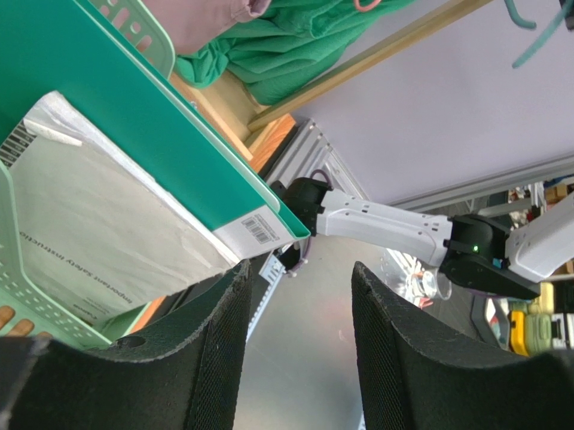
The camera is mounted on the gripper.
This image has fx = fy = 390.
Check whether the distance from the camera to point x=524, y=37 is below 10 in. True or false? False.
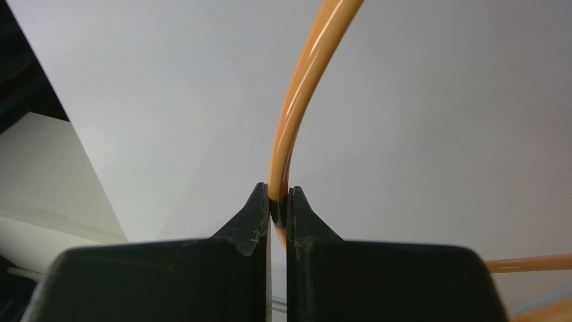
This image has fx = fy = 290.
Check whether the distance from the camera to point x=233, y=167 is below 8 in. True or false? False.
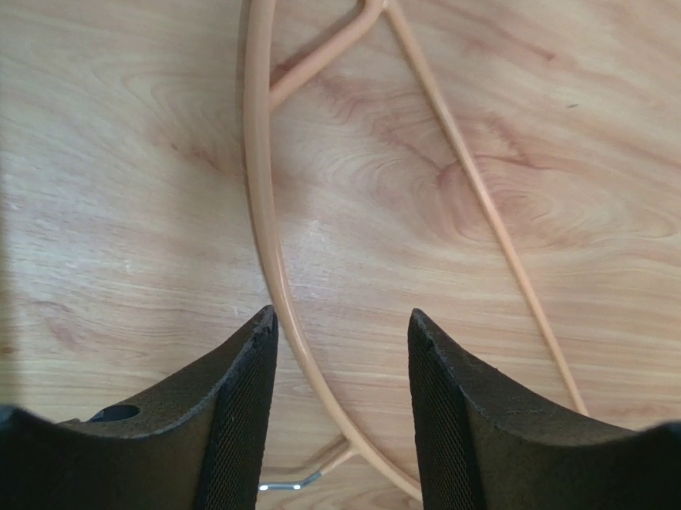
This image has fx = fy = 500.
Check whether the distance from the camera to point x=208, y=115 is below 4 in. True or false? False.
